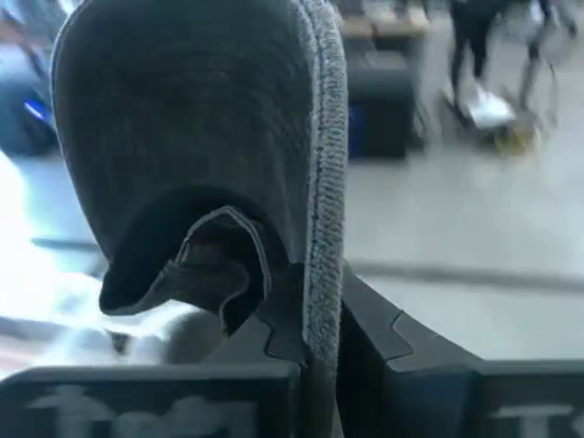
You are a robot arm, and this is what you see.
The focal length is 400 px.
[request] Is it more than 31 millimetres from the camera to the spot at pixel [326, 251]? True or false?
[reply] true
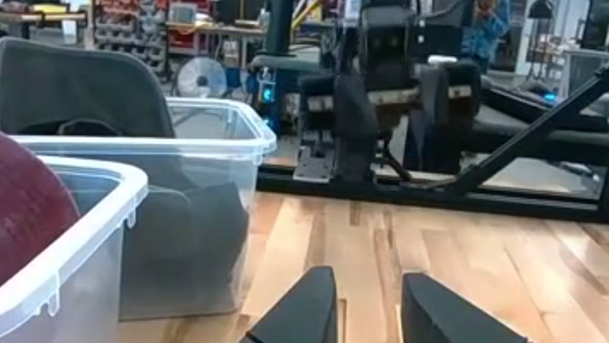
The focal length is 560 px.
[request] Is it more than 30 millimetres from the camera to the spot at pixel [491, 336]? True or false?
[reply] true
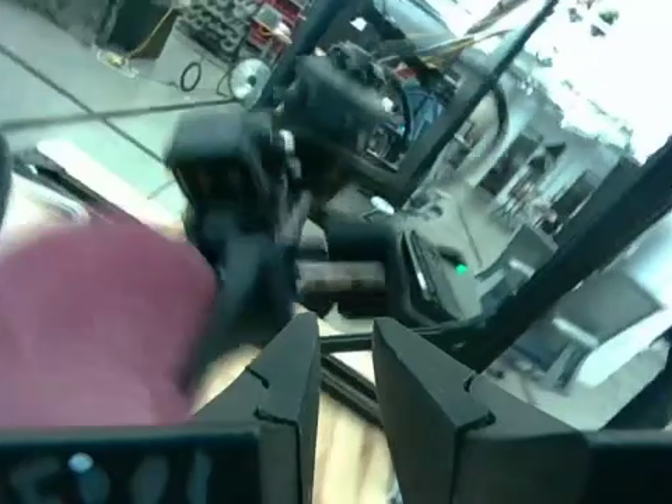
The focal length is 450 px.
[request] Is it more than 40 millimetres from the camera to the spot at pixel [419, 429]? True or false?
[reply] true
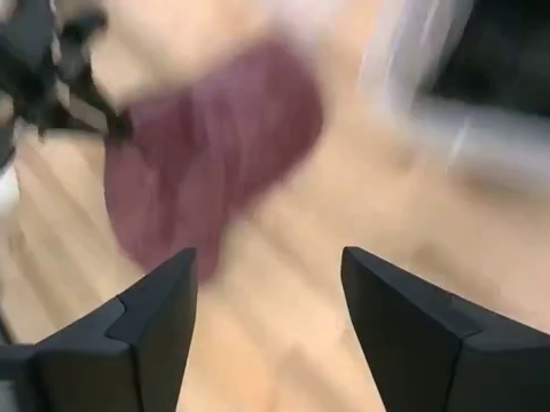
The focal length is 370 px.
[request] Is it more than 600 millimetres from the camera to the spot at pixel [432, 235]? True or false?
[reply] false
